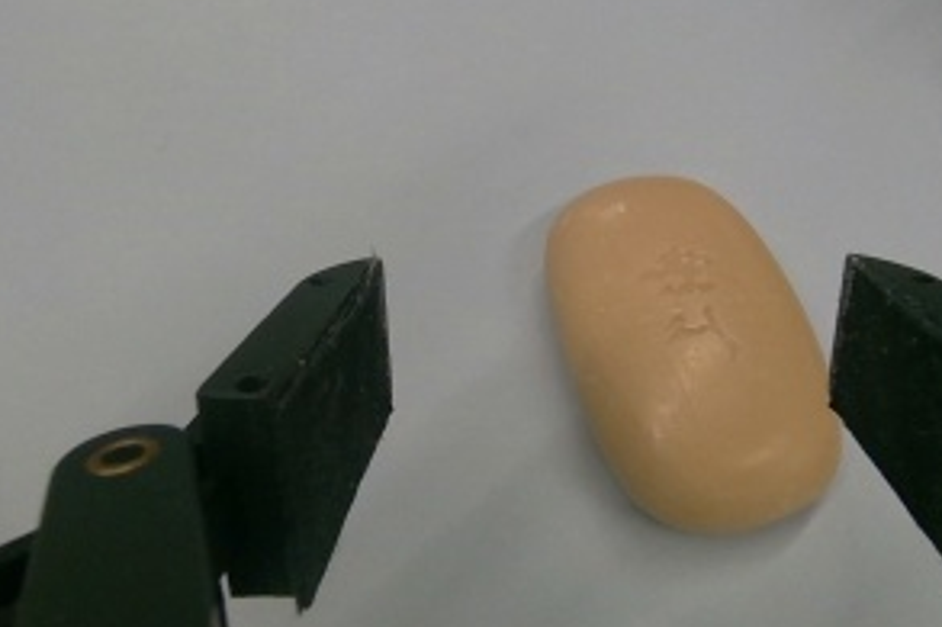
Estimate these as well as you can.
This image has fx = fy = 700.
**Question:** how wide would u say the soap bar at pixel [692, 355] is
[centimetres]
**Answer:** About 5 centimetres

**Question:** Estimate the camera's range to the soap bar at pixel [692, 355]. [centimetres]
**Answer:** About 15 centimetres

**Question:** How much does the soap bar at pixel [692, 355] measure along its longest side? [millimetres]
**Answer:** About 89 millimetres

